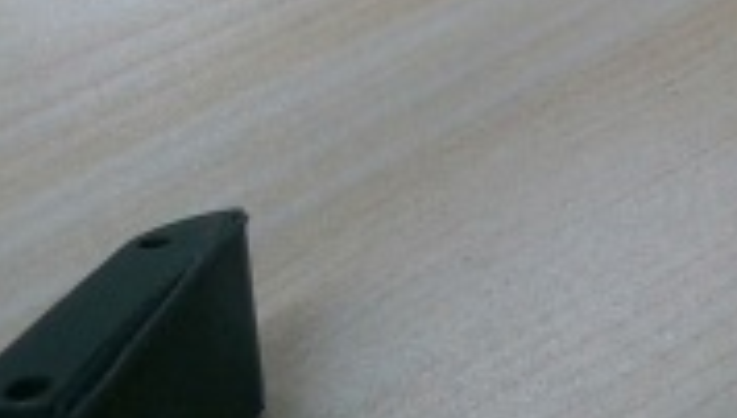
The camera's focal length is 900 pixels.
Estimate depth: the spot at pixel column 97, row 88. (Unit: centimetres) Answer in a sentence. Looking through the camera, the spot at pixel column 97, row 88 is about 13.3 cm away.
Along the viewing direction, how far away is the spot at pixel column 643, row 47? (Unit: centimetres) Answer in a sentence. The spot at pixel column 643, row 47 appears at a camera distance of 12.3 cm.
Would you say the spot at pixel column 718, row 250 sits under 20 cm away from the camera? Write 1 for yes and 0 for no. 1
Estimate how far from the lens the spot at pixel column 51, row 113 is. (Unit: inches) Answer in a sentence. The distance from the camera to the spot at pixel column 51, row 113 is 5.2 in.
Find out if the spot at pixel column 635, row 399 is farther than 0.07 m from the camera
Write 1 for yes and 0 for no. 1
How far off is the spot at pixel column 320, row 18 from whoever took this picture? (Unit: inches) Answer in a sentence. The spot at pixel column 320, row 18 sits 5.3 in from the camera.
